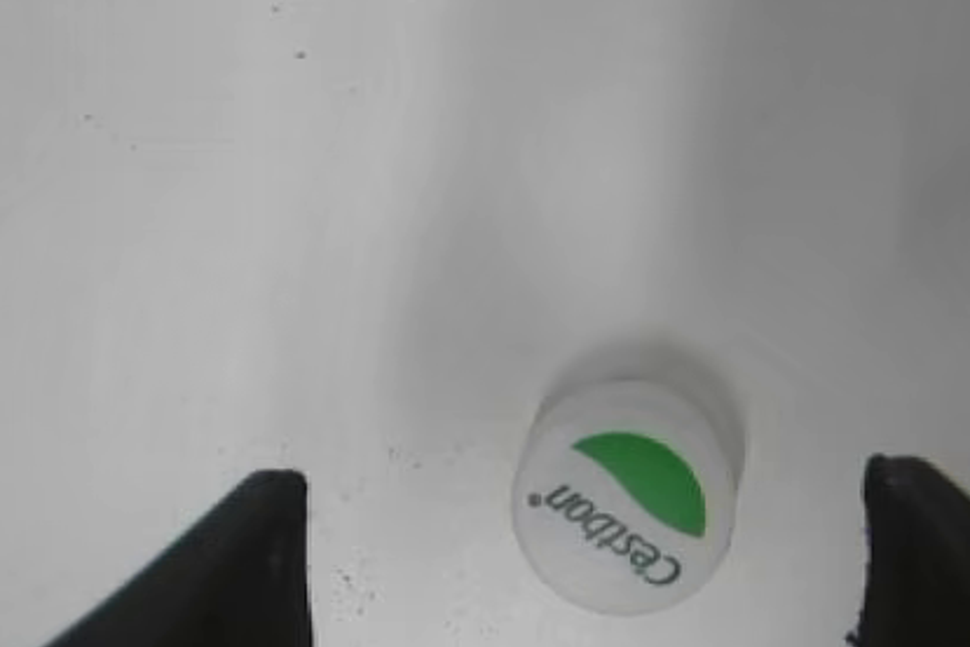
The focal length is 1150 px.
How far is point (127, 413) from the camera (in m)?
0.171
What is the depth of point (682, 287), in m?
0.159
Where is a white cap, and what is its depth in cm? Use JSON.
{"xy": [626, 474], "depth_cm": 15.0}
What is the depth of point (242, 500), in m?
0.108
